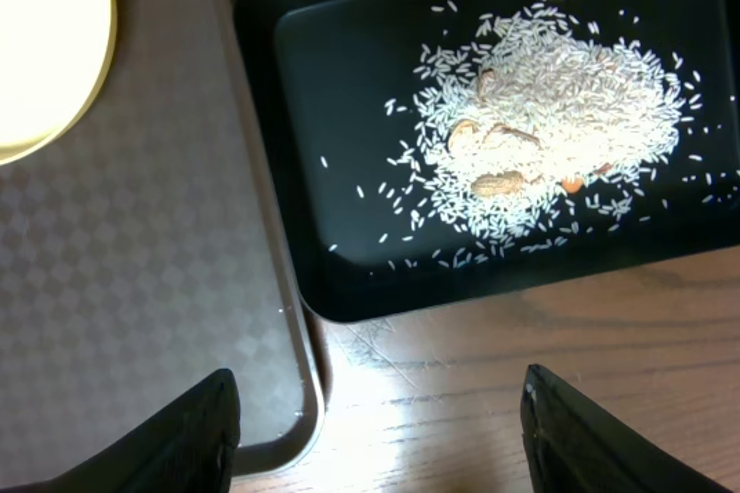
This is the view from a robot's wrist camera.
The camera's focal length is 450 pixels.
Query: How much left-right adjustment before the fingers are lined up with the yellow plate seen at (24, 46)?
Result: 21 cm left.
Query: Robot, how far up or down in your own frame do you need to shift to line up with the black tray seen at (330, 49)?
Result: 7 cm up.
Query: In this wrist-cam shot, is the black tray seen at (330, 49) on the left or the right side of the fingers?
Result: Left.
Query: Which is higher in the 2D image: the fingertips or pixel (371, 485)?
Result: The fingertips.
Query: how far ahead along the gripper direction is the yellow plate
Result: 21 cm.
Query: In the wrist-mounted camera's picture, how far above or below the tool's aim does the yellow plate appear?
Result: 7 cm up.
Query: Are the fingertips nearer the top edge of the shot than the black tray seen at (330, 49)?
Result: No.
